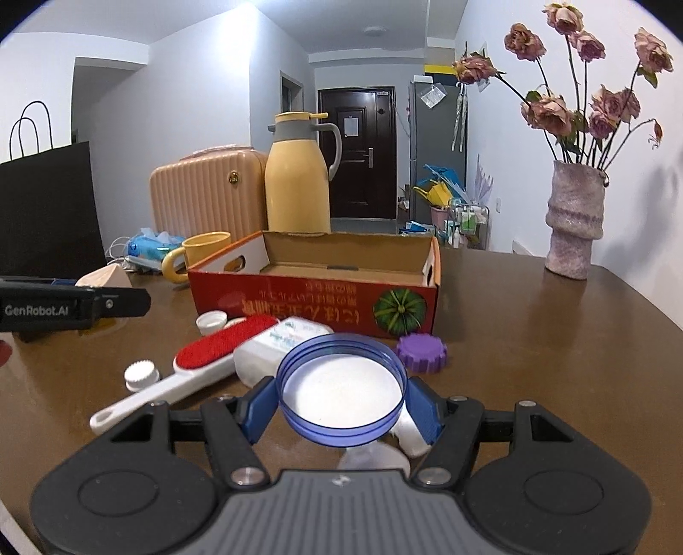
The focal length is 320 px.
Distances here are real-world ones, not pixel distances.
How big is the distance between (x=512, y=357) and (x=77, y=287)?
0.387 m

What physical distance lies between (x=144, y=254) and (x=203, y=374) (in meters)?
0.468

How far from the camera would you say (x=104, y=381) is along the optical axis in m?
0.286

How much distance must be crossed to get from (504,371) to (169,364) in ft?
1.217

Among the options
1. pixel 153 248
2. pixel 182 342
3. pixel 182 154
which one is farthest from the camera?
pixel 182 154

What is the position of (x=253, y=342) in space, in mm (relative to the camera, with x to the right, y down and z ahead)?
(-82, 32, 284)

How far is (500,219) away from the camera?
171.2 centimetres

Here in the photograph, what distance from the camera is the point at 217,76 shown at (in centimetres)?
227.0

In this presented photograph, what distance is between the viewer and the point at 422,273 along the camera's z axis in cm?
54.7

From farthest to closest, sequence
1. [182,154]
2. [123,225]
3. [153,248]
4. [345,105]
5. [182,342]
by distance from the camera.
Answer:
[345,105]
[123,225]
[182,154]
[153,248]
[182,342]

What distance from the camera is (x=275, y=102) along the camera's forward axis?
291.8 centimetres

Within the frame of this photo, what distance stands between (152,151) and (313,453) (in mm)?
3693

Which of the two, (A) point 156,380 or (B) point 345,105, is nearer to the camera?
(A) point 156,380

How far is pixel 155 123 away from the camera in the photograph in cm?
255.2

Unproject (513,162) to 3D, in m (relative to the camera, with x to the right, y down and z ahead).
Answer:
(0.926, -0.793, 1.410)

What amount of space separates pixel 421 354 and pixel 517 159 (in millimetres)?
1572

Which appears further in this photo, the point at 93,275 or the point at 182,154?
the point at 182,154

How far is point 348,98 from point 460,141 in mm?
2378

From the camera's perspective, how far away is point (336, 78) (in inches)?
153.96

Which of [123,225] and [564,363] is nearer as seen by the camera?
[564,363]

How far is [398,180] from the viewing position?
4.453 meters

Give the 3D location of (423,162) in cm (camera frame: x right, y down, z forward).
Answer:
(78.3, -140.8, 278.4)

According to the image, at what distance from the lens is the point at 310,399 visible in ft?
0.471
